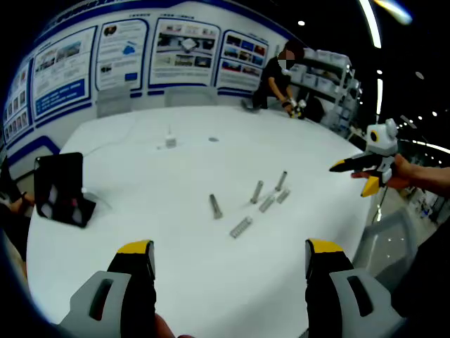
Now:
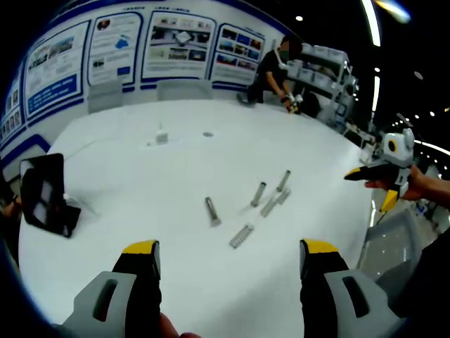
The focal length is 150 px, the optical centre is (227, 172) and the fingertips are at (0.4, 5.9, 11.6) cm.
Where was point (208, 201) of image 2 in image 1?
[212, 197]
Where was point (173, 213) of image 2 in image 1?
[179, 207]
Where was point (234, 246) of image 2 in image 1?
[234, 236]
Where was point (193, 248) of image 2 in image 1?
[197, 238]
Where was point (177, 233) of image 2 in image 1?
[181, 226]
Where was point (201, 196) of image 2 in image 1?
[205, 194]
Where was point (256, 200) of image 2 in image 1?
[255, 197]
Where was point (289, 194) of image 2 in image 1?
[288, 194]
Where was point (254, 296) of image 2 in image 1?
[255, 293]
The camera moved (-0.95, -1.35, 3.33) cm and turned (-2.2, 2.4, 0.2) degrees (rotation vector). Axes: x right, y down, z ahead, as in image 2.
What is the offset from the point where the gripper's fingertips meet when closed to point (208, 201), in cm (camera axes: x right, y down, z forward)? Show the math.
Same point in image 1: (212, 197)
Lens distortion: small
Corrected for the turn = (212, 197) rotated by (2.2, -2.4, -0.2) degrees = (206, 191)
Disparity in y = 191 − 201 = -10 px
Pixels from centre = 191 − 172 = 19 px
Depth = (focal length × move down − pixels from centre × move ahead) ÷ disparity = (150 × (-1.35) − 19 × 3.33) ÷ (-10) = (-202.5 − 63.27) ÷ (-10) = -265.77 ÷ (-10) = 26.6 cm
Right of the camera = (x − centre x) × depth ÷ focal length = (208 − 227) × 26.6 ÷ 150 = -3.4 cm
Down from the camera = (y − centre y) × depth ÷ focal length = (201 − 172) × 26.6 ÷ 150 = 5.1 cm
Offset = (right, down, depth) − fingertips = (-3.4, 5.1, 26.6) − (0.4, 5.9, 11.6) = (-3.8, -0.8, 15.0) cm
Would the fingertips close on that exact spot? no
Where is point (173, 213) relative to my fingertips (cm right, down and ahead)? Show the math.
Same point in image 1: (179, 207)
Lens distortion: too large to triangulate
Depth ≈ 24.6 cm
Right of the camera ≈ -9.6 cm
Down from the camera ≈ 7.1 cm
Offset = (right, down, depth) − fingertips = (-9.6, 7.1, 24.6) − (0.4, 5.9, 11.6) = (-10.0, 1.2, 13.0) cm
Would the fingertips close on that exact spot? no
